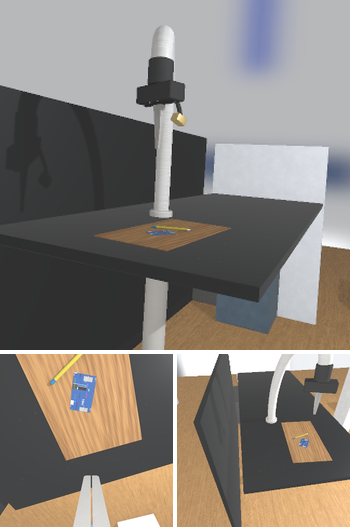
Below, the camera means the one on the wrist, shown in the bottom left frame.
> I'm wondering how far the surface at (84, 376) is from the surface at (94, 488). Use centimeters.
27.2
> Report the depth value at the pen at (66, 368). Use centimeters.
27.7
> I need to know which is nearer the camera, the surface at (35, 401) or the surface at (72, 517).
surface at (35, 401)
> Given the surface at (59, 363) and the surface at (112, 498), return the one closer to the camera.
surface at (59, 363)
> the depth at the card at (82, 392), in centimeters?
30.5
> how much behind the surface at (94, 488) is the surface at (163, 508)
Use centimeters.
161.0
